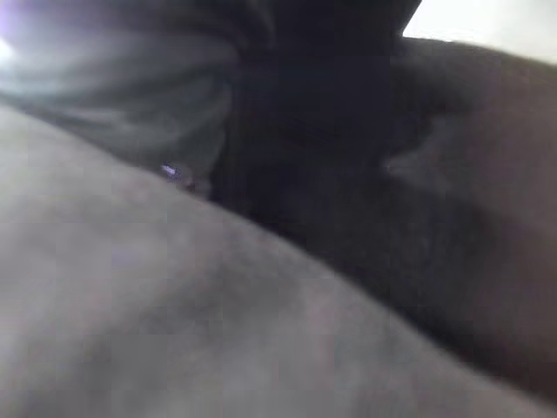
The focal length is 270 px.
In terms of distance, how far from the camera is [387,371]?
0.238 ft

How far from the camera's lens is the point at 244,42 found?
9.7 centimetres

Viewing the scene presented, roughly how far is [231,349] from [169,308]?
0.061 feet

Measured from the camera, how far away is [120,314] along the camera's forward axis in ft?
0.21

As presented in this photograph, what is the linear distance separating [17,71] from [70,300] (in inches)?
2.79

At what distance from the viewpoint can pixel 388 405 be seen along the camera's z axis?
6.5 centimetres

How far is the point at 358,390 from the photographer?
0.07 m

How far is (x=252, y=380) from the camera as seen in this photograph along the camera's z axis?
0.06 meters

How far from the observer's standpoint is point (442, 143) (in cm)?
9.8

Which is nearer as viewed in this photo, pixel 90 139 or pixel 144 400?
pixel 144 400

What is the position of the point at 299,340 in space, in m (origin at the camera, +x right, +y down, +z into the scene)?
(0.009, 0.032, 0.074)

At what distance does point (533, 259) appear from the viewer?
95mm

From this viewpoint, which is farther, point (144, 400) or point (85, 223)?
point (85, 223)

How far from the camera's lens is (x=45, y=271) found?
0.06 metres

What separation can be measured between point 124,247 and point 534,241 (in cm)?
13.7

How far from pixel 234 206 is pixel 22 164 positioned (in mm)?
67

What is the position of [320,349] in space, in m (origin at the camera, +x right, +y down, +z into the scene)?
(0.015, 0.034, 0.073)

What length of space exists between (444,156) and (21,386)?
136mm

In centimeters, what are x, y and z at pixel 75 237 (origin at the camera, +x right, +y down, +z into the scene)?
(-5.0, 0.4, 7.3)
